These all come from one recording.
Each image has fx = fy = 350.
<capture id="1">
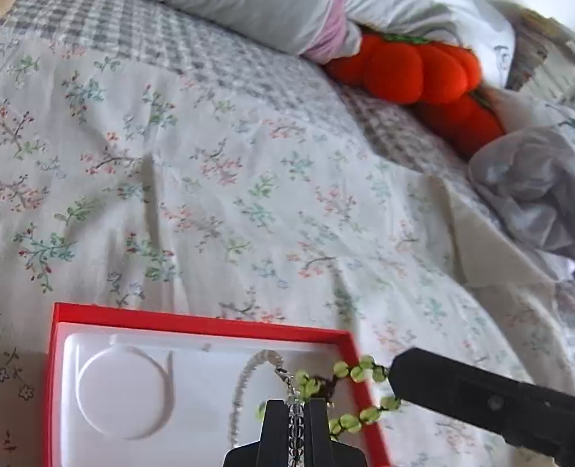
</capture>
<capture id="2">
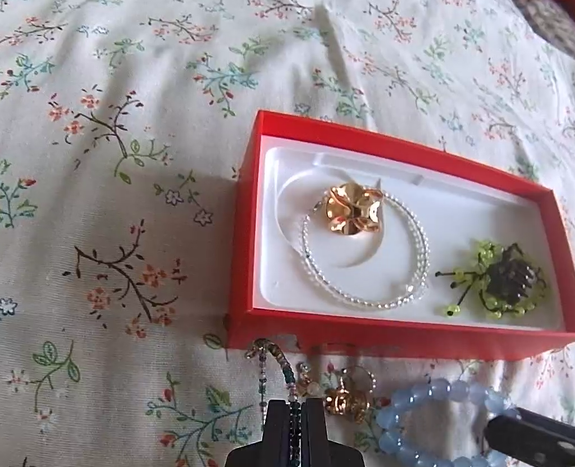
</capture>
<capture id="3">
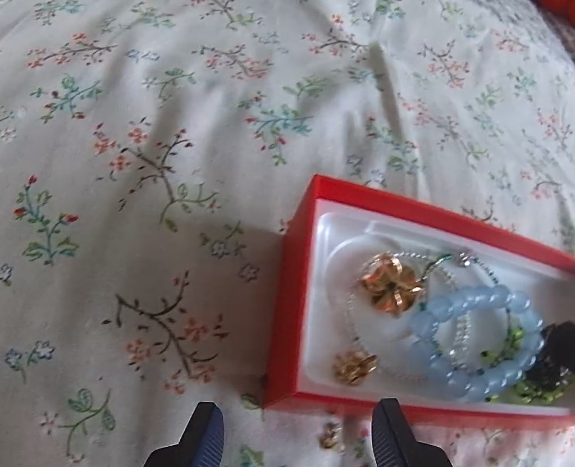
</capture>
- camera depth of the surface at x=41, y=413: 6 inches
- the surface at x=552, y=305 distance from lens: 8 inches
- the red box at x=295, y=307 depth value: 6 inches
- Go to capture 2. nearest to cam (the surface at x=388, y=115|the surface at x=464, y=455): The surface at x=464, y=455
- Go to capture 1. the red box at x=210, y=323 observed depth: 9 inches
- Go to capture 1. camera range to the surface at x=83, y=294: 10 inches
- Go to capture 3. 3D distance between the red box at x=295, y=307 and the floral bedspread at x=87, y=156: 6 inches
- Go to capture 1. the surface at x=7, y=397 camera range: 7 inches
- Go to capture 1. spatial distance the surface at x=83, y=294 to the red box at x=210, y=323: 4 inches
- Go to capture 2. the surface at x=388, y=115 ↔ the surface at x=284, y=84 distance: 3 inches
